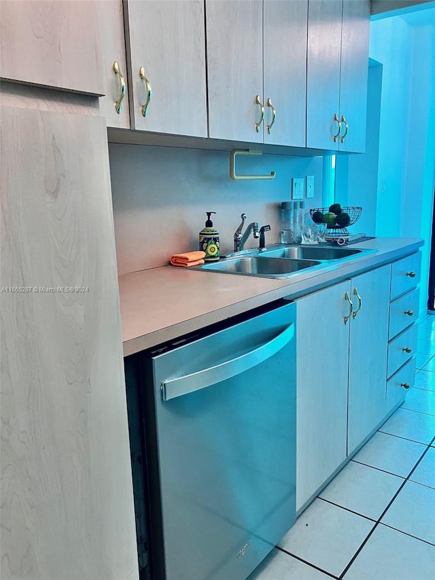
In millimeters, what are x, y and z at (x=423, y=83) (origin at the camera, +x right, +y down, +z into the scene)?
(1760, -1758, 3781)

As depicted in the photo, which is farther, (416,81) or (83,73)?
(416,81)

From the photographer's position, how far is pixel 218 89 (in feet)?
4.69

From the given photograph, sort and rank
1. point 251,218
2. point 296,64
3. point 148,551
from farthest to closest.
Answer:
point 251,218
point 296,64
point 148,551

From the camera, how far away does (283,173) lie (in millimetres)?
2387

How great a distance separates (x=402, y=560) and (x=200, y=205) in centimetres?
147

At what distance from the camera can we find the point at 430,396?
2.60 meters

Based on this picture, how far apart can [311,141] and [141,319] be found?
4.42 ft

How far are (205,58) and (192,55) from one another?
7 centimetres

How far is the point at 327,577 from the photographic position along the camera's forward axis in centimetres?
136

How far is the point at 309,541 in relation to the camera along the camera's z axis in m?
1.50

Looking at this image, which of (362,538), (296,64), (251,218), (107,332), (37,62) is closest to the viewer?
(37,62)

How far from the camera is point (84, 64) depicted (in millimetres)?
619

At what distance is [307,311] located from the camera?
4.75 feet

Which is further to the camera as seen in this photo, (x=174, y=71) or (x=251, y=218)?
(x=251, y=218)

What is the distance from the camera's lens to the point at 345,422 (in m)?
1.80

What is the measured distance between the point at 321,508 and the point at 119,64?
1624 millimetres

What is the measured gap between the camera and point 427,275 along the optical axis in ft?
13.9

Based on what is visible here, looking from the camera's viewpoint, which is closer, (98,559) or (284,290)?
(98,559)

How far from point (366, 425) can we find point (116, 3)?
6.05ft

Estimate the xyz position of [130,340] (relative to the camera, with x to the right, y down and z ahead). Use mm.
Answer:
(-168, 97, 856)

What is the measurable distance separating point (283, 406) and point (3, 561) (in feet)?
2.90

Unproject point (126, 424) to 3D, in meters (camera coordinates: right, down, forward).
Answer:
(-0.16, 0.23, 0.76)
